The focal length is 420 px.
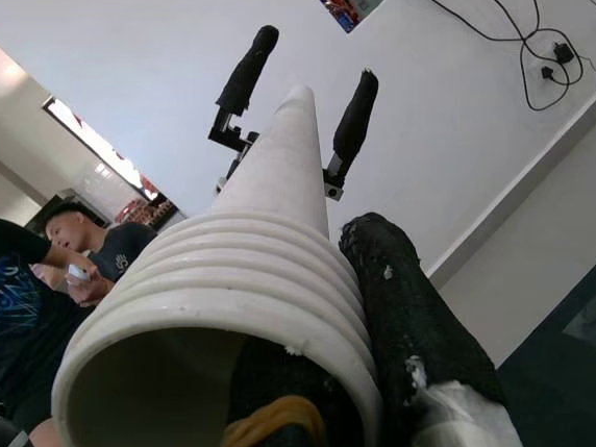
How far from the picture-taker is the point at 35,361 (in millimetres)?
1159

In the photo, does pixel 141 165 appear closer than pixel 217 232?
No

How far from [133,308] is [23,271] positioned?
142.4 cm

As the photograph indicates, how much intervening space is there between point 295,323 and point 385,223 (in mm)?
37

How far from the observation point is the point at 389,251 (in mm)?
76

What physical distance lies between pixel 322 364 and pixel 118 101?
131.3 cm

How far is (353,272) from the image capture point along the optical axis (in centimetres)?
7.6

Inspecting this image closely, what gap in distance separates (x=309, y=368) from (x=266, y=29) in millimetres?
295

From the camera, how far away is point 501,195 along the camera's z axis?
1532 mm

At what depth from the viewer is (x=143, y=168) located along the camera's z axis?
49.83 inches

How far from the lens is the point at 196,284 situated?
6.2cm

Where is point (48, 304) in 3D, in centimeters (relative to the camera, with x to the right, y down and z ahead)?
(-73.3, 23.8, 124.5)

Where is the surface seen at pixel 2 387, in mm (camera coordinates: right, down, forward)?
(-766, 424, 1107)

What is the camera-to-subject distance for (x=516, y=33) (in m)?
1.418

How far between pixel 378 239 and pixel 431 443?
1.39 inches

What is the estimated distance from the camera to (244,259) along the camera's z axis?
6.4cm

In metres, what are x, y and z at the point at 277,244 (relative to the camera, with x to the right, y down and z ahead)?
(-0.003, 0.003, 0.068)

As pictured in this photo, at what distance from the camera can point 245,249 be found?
0.067 meters

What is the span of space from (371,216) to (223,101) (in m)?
0.219

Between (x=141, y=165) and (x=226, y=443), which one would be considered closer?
(x=226, y=443)

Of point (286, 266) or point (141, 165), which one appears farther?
point (141, 165)
